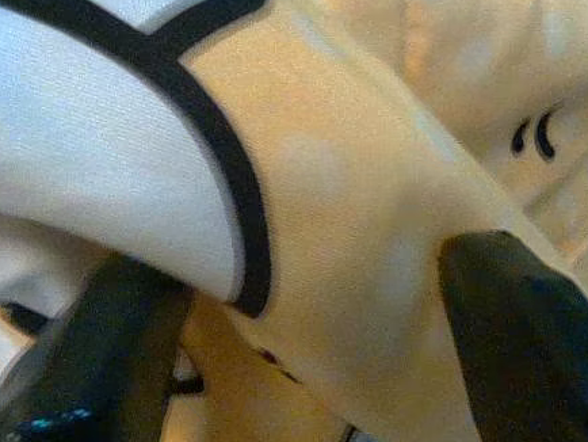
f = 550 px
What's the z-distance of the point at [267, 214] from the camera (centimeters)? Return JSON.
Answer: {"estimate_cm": 8.0}
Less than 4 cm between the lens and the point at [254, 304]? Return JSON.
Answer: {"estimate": false}
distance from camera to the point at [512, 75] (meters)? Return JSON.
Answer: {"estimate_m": 0.154}
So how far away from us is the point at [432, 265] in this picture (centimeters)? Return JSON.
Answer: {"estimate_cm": 10.2}
